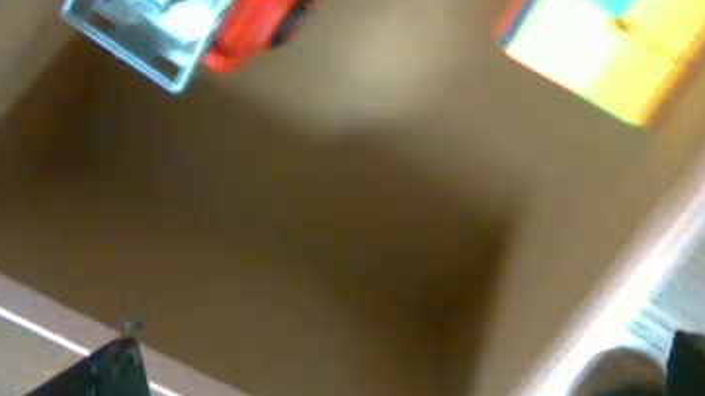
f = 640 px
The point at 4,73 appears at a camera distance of 19 centimetres.
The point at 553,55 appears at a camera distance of 19 centimetres.
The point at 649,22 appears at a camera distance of 18 centimetres.
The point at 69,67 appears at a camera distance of 23 centimetres.
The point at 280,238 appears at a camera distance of 28 centimetres.
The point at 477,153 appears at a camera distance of 25 centimetres.
